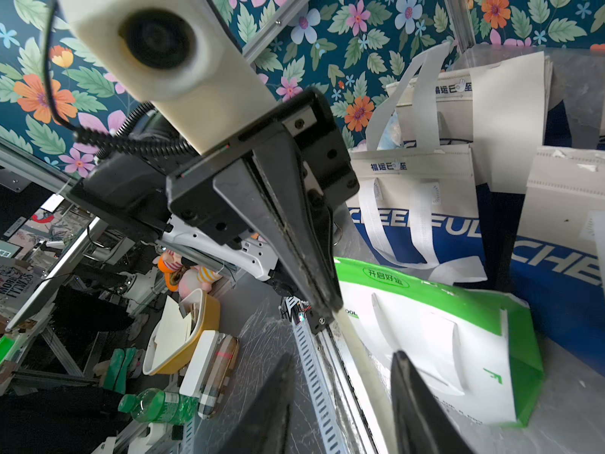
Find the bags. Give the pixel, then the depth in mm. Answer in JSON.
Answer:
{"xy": [511, 117], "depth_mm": 240}

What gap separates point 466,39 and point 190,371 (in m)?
1.161

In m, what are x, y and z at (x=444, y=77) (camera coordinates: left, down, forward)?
(-0.170, -0.166, 0.279)

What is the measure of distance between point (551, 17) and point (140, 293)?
1.625 metres

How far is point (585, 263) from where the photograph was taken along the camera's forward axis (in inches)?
7.57

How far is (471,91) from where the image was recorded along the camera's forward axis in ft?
0.873

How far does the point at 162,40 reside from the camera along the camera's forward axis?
0.092 metres

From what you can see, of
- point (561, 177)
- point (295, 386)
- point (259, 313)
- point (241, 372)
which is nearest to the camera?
point (561, 177)

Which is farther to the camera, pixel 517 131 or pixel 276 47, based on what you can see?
pixel 276 47

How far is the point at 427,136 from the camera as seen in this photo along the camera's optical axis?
267 millimetres

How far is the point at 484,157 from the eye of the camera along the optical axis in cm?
28.0

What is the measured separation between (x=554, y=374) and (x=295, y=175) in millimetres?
407

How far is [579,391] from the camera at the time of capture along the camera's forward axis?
262mm

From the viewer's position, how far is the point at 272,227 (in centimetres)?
11.7

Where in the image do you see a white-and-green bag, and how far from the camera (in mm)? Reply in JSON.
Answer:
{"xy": [451, 334], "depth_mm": 198}

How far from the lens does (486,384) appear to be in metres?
0.209

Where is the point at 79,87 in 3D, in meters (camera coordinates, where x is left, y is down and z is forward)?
(0.449, -0.265, 0.578)

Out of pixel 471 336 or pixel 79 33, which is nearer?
pixel 79 33

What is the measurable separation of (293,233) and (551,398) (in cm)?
39.7
